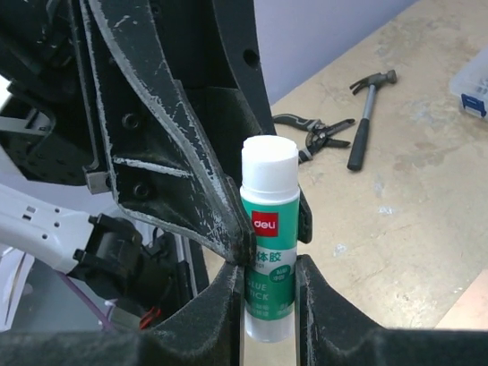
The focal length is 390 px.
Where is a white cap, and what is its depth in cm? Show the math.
Position in the image: (269, 151)
Opposite edges: (269, 135), (269, 199)
Size in the image = 199 - 135 = 64 px
Actual size ≈ 2.1 cm
Depth = focal length × actual size / size in the image = 390 × 2.1 / 64 = 12.8 cm
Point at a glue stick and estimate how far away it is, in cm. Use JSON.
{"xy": [269, 191], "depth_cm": 11.9}
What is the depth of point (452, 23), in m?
0.556
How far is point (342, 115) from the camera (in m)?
0.573
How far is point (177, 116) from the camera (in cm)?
13.1
